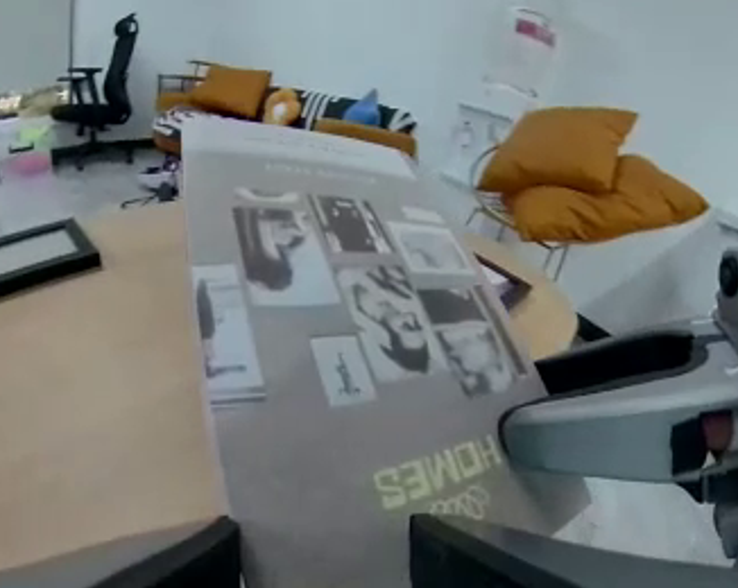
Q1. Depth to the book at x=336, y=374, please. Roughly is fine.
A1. 11 cm

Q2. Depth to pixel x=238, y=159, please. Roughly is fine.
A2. 15 cm

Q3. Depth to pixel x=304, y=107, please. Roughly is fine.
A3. 253 cm

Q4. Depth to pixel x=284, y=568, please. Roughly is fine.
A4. 7 cm

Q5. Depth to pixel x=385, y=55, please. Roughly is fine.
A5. 215 cm

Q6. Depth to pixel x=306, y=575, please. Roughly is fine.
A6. 8 cm

